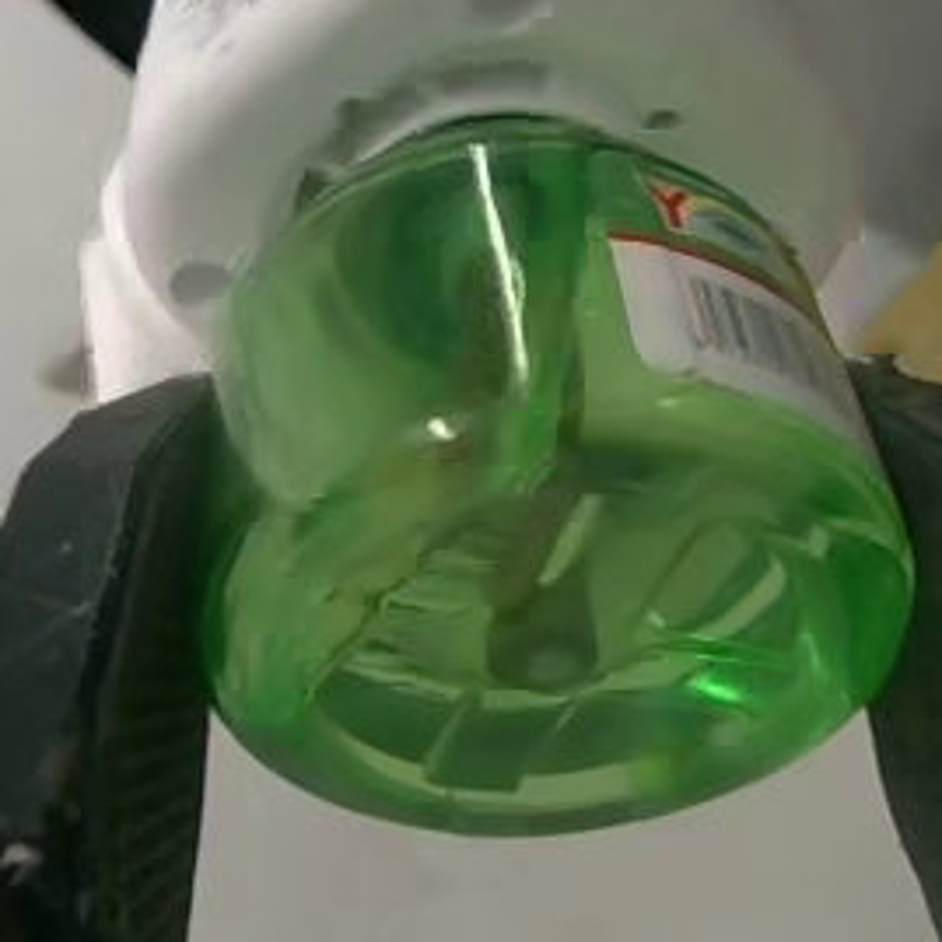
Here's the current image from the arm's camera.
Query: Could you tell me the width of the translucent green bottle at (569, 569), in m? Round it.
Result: I'd estimate 0.04 meters.
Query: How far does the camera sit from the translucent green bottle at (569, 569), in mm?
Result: Looks like 79 millimeters.
